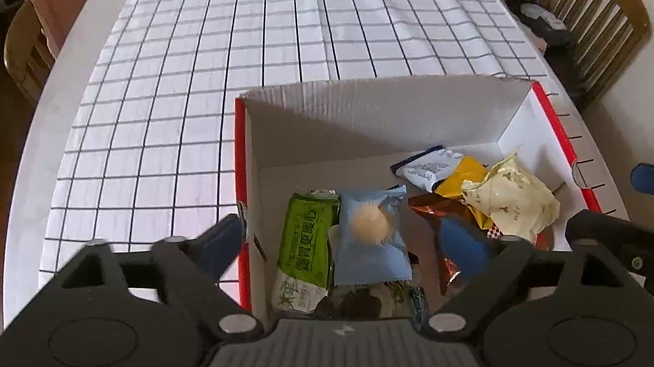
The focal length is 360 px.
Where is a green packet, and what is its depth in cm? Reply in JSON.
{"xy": [300, 285], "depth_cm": 27.4}
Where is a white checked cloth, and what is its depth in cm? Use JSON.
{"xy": [292, 0], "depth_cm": 54.1}
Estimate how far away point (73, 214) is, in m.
0.305
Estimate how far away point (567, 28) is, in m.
1.037
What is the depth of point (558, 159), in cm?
28.0
